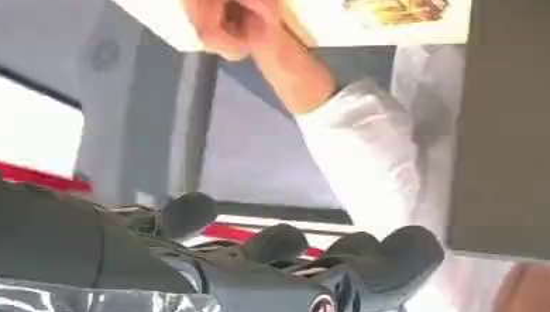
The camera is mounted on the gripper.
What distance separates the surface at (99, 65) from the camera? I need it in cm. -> 150.0 centimetres.
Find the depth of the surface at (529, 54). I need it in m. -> It's 0.443 metres away.
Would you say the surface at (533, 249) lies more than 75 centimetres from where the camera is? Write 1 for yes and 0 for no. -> 0
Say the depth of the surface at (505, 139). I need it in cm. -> The surface at (505, 139) sits about 42.5 centimetres away.
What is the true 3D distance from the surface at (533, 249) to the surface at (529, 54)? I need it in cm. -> It comes to 14.5 centimetres.
